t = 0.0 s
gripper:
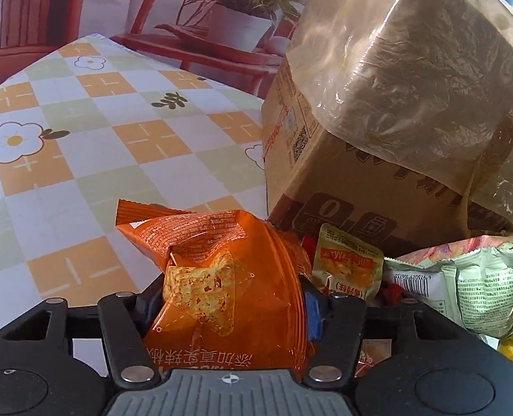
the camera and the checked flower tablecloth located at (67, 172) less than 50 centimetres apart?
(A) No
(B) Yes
B
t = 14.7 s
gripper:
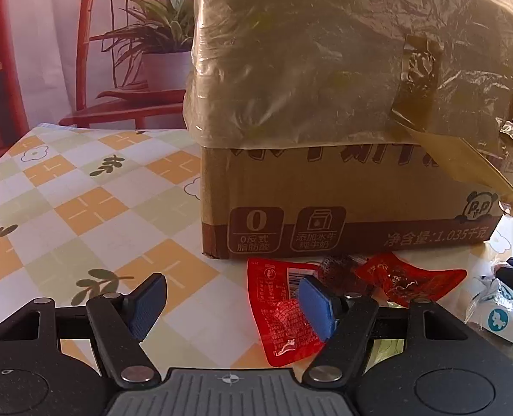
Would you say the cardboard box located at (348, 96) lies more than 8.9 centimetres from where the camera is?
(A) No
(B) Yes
B
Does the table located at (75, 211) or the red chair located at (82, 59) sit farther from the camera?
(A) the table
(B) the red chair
B
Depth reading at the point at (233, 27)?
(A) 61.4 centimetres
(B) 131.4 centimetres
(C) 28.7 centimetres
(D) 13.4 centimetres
D
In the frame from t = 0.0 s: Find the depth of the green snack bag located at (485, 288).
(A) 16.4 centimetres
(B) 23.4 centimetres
A
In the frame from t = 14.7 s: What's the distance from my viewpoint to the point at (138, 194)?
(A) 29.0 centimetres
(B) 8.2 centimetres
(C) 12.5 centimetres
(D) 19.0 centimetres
A
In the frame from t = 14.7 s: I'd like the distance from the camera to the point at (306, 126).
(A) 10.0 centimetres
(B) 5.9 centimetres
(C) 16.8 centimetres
C
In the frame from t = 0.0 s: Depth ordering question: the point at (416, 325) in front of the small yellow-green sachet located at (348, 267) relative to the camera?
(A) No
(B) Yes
B
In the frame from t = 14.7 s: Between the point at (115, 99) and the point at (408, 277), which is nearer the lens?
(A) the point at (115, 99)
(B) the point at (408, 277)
B
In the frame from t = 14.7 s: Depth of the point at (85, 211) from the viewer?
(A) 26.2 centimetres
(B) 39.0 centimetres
A
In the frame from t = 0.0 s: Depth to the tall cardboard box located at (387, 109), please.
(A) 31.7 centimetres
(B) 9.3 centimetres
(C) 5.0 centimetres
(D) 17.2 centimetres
D
